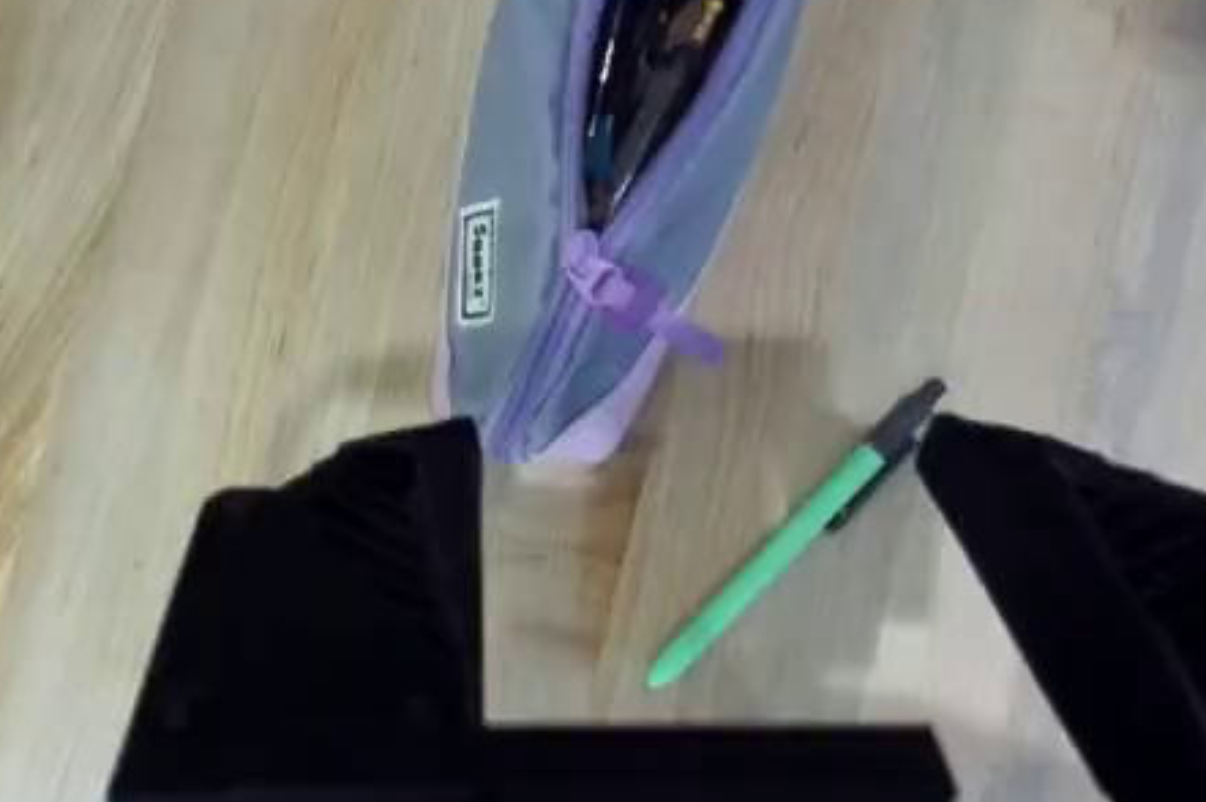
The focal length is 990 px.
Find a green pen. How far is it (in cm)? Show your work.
Location: (893, 443)
Opposite edges: (654, 685), (945, 386)
Size in pixels = sqrt((945 - 654)**2 + (685 - 386)**2) = 417 px
True size ~ 14.6 cm
Depth = focal length * true size / size in pixels = 990 * 14.6 / 417 = 34.7 cm
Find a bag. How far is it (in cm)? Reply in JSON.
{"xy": [571, 285], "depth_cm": 27.6}
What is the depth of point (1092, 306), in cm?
34.7
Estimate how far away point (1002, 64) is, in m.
0.357
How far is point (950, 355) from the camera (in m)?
0.352
